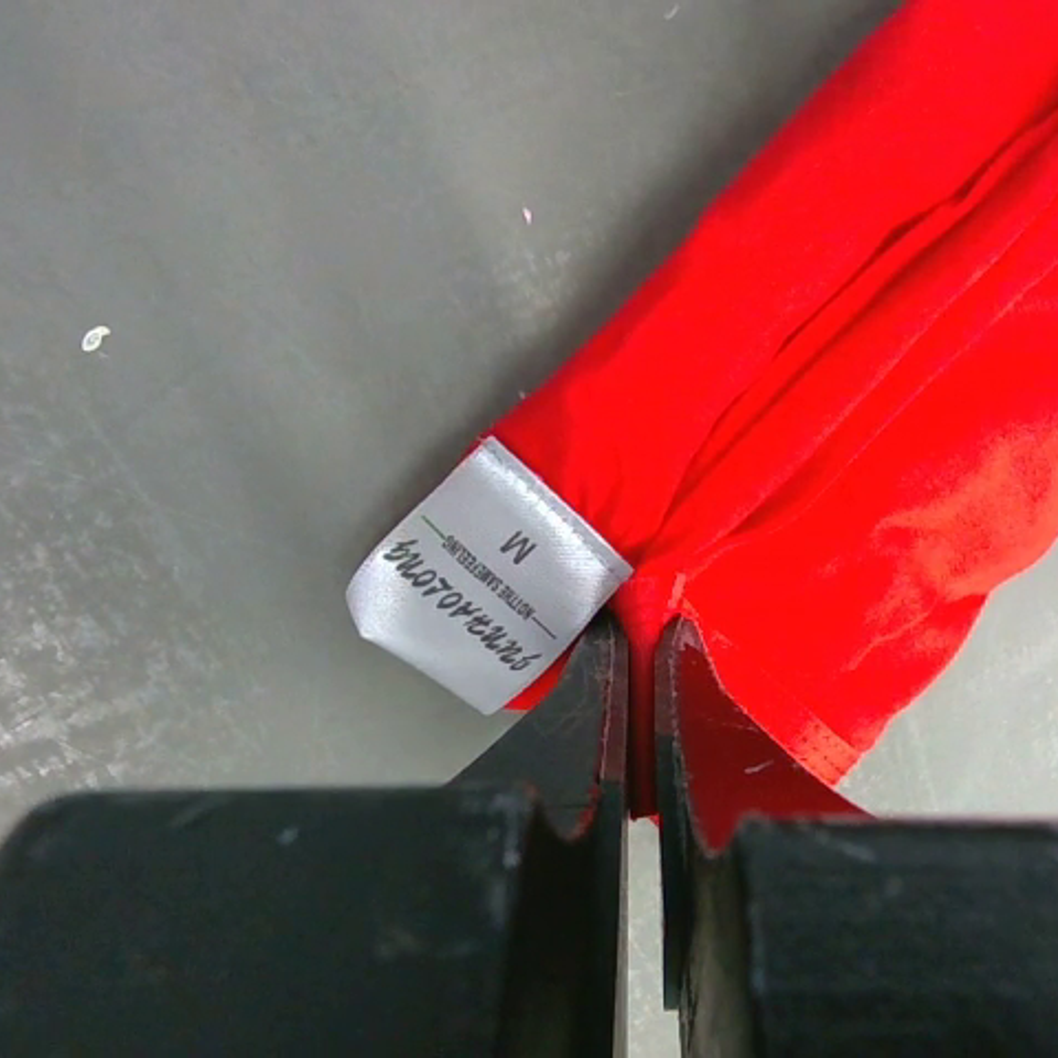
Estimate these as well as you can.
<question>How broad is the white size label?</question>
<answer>3.1 cm</answer>
